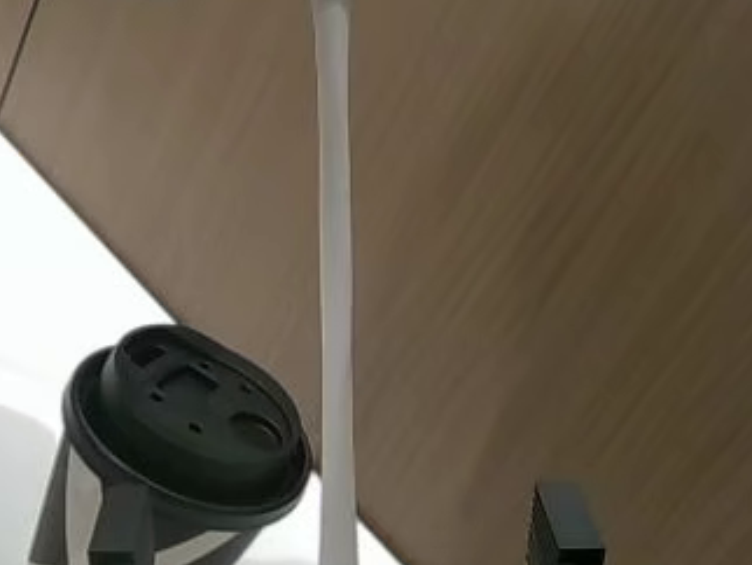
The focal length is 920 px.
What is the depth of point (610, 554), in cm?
40.3
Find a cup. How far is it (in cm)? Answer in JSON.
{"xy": [178, 428], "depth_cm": 29.6}
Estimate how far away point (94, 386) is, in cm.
31.0
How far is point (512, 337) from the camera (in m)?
0.43
